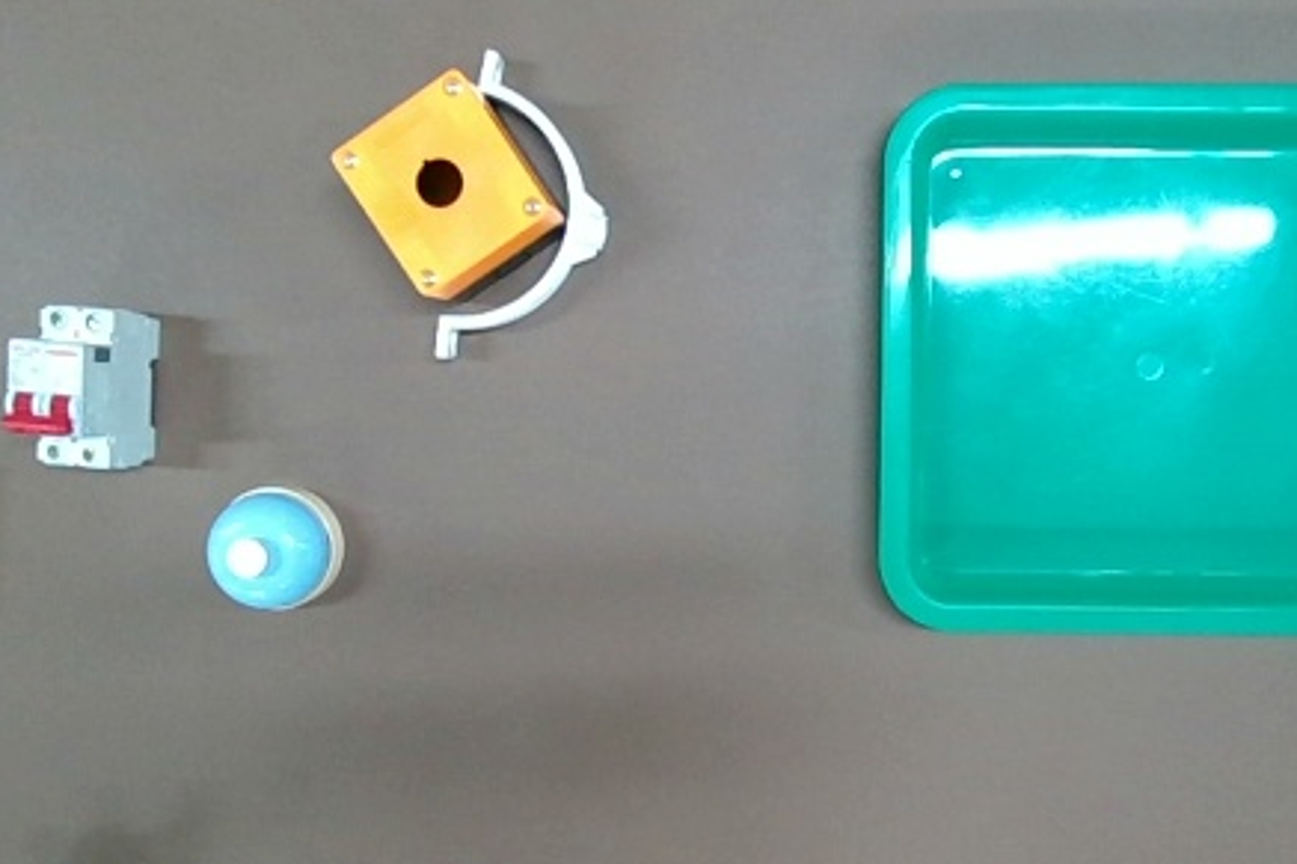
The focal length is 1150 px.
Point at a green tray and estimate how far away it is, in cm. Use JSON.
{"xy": [1227, 345], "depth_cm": 57.5}
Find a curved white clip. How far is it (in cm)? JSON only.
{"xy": [583, 241], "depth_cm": 56.2}
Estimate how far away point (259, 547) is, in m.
0.560
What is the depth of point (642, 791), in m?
0.608
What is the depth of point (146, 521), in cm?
60.1
